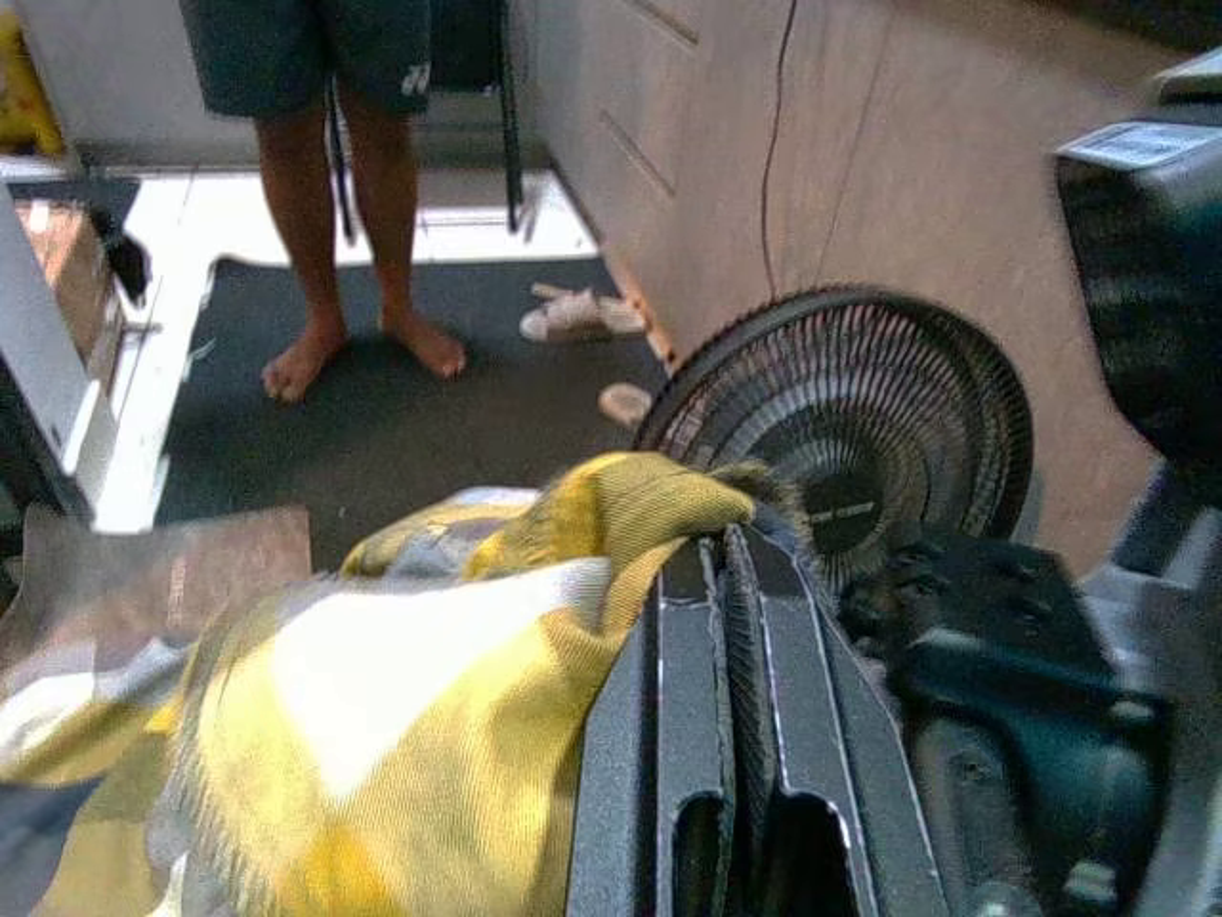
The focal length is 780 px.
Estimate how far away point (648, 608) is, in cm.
8.8
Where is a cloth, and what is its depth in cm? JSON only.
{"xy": [270, 56], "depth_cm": 98.1}
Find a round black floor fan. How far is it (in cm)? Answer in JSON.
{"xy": [881, 402], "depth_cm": 57.4}
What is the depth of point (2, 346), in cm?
84.5
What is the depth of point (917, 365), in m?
0.57
